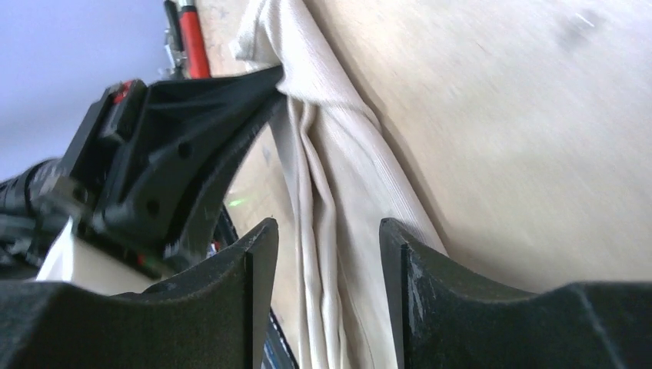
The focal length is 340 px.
Operator: To reach the cloth at 349,188, which way would the red handle at 188,18 need to slide across the image, right or left?
Robot: Right.
Operator: From the cloth at 349,188, is the red handle at 188,18 down or up in the frame?
Robot: Up.
Operator: Would getting the cloth at 349,188 to the red handle at 188,18 involve moving it closer to the camera or farther from the camera?
Robot: Farther.
